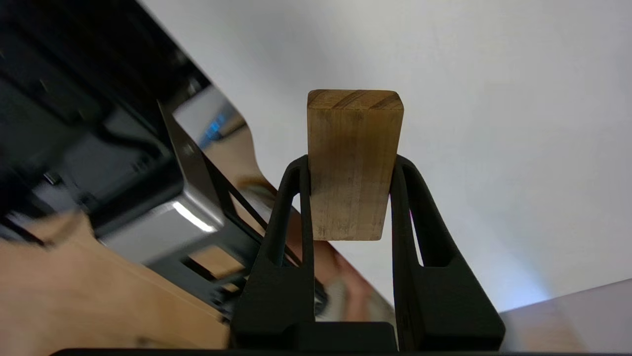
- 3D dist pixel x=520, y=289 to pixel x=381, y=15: 43.8 centimetres
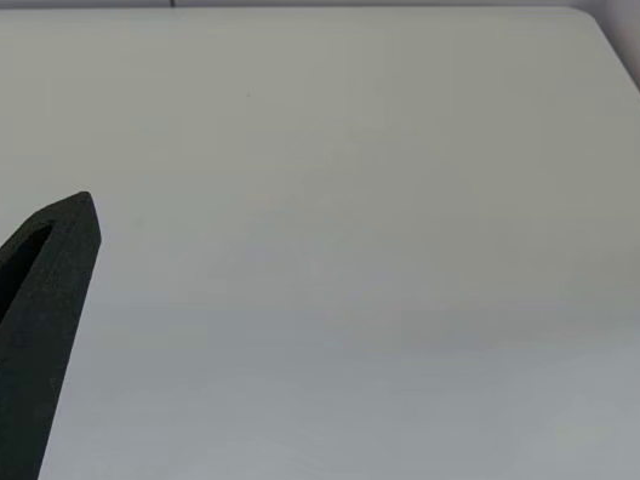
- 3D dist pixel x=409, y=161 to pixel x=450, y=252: 9.1 centimetres
